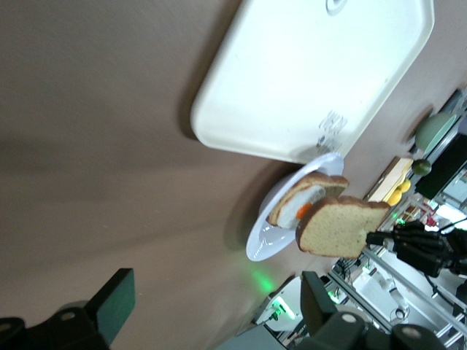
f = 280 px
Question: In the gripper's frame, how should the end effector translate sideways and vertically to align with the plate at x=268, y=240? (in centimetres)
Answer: Move the gripper 6.4 centimetres right and 6.8 centimetres down.

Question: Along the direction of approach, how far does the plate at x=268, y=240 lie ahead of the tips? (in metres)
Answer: Roughly 0.303 metres.

